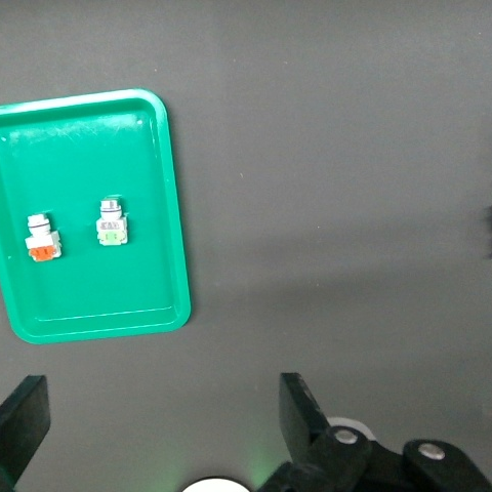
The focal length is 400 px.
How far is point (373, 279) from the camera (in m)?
0.579
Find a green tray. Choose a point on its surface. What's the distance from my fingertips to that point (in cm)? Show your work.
Where the fingertips would meet: at (165, 400), depth ≈ 16.4 cm
Green tray: at (51, 158), depth ≈ 54.1 cm
Forward = object depth - fingertip depth = 54.1 - 16.4 = 37.7 cm
Right of the fingertips ≈ -17.9 cm
Down from the fingertips ≈ -18.8 cm
Distance = sqrt(forward^2 + right^2 + down^2) = sqrt(37.7^2 + (-17.9)^2 + (-18.8)^2) = 45.8 cm
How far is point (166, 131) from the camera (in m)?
0.504
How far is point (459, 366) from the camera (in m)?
0.614
